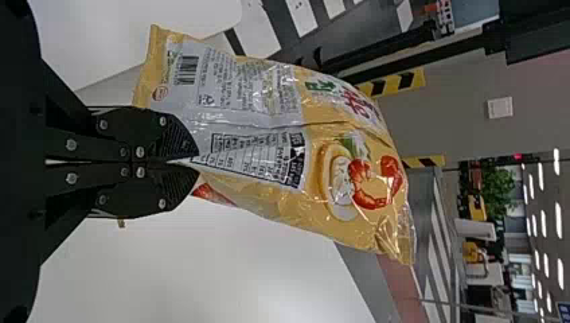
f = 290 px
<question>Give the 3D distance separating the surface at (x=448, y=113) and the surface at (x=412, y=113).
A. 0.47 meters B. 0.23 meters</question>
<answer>B</answer>
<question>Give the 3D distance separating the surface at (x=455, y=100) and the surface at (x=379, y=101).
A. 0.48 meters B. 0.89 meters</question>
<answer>A</answer>
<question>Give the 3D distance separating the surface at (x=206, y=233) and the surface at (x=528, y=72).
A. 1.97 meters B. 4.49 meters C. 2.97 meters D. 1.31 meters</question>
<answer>A</answer>
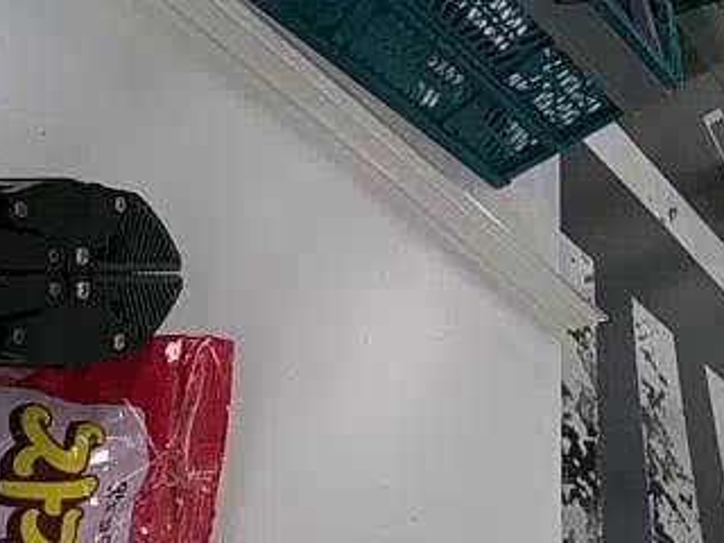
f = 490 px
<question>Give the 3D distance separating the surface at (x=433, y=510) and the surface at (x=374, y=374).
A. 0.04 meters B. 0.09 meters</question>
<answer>B</answer>
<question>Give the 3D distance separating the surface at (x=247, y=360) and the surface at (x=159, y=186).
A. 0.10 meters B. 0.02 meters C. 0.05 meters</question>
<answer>A</answer>
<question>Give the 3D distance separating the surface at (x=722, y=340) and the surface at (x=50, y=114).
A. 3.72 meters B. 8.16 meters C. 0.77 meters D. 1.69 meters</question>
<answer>A</answer>
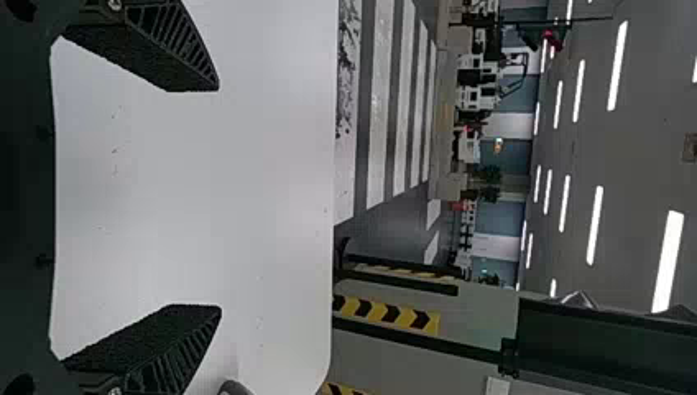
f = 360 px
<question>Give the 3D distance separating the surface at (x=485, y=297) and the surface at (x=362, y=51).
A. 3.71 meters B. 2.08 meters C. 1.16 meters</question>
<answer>B</answer>
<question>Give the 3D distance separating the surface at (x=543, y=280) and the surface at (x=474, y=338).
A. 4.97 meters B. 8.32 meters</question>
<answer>B</answer>
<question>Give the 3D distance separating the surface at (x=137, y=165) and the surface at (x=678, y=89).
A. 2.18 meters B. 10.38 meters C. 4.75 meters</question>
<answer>C</answer>
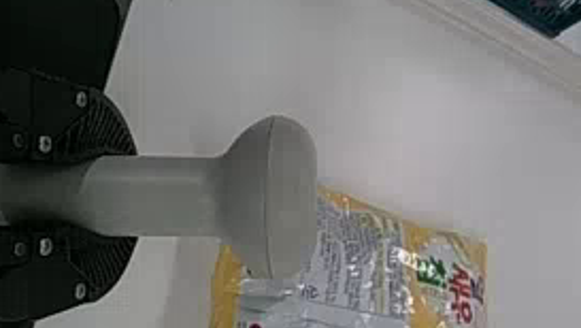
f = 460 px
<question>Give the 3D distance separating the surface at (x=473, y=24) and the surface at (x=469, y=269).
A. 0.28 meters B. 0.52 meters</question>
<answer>A</answer>
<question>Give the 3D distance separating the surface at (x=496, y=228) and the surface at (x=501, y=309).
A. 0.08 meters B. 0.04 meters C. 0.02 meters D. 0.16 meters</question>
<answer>A</answer>
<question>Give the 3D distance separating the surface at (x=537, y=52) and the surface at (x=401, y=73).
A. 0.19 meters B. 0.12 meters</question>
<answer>A</answer>
